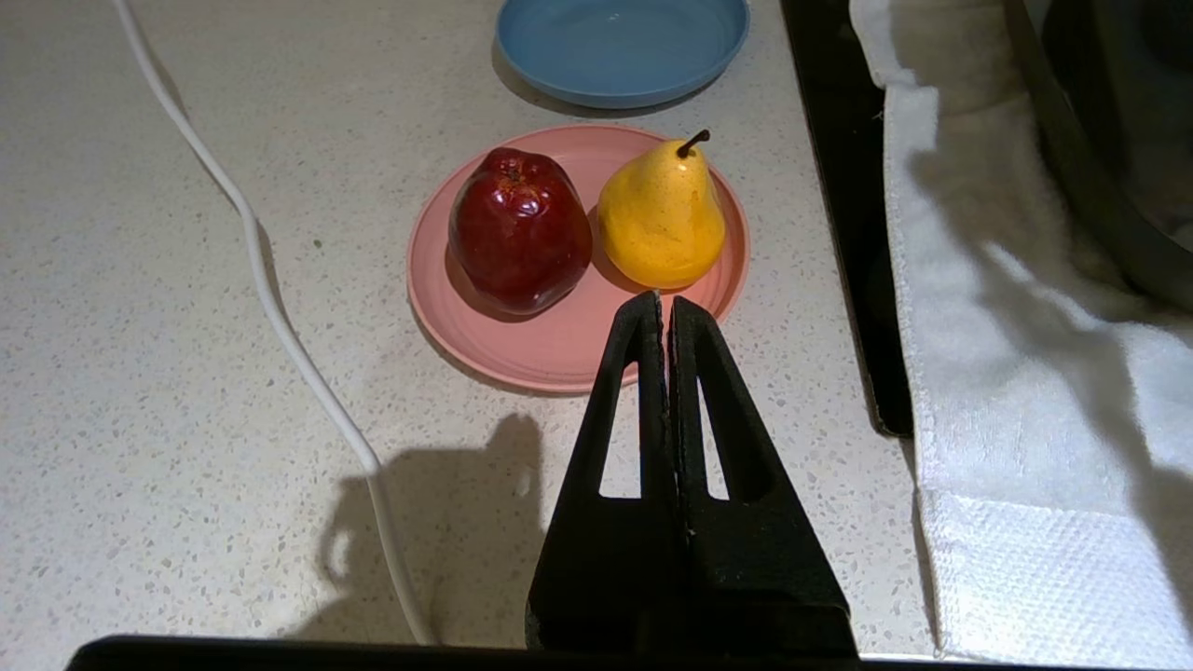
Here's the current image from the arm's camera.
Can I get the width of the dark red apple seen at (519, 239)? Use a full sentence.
Edge to edge, the dark red apple seen at (519, 239) spans 0.066 m.

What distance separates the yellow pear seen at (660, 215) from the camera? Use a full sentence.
The yellow pear seen at (660, 215) has a depth from the camera of 0.296 m.

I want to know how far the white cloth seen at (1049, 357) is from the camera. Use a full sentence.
Relative to the camera, the white cloth seen at (1049, 357) sits at a depth of 0.307 m.

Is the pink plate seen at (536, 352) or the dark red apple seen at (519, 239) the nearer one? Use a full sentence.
Between the pink plate seen at (536, 352) and the dark red apple seen at (519, 239), the lens is nearest to the dark red apple.

